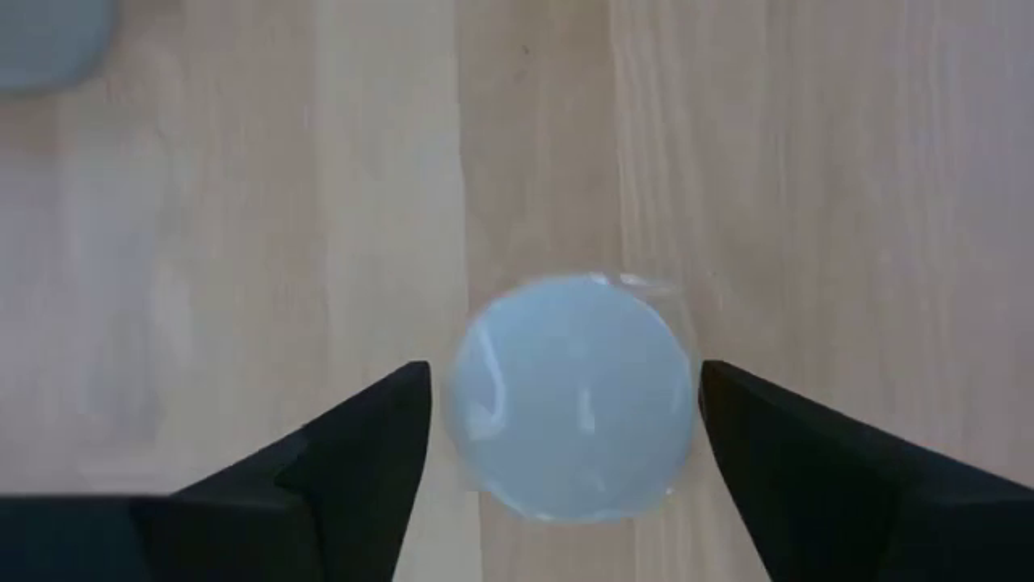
Operator: Range to the amber bottle? (in inches) Round it.
Robot: Close to 4 in.
